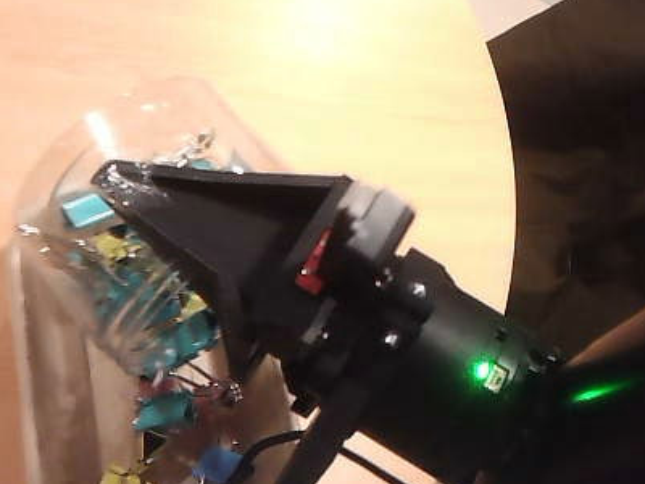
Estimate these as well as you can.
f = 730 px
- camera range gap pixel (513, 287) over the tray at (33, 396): 49.9 cm
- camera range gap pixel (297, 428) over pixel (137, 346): 8.1 cm
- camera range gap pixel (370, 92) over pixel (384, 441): 28.7 cm
